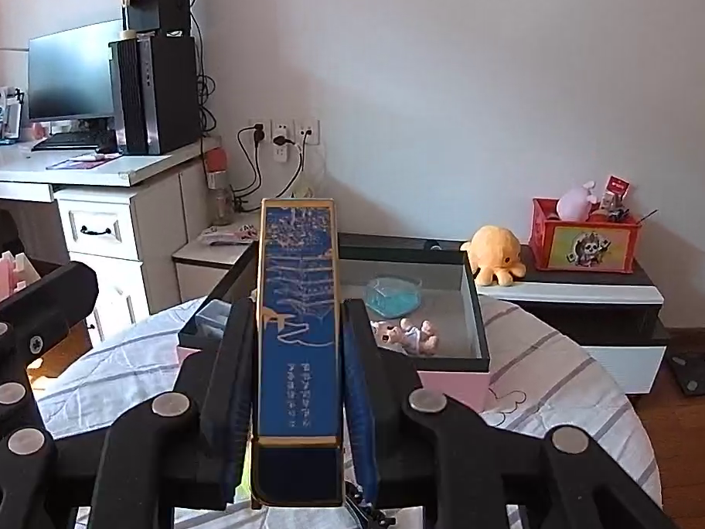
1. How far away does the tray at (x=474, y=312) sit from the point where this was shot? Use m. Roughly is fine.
0.45 m
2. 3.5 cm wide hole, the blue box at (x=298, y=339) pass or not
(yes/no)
yes
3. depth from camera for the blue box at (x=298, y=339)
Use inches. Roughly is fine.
4 in
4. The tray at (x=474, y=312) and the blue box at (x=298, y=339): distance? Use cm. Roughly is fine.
41 cm
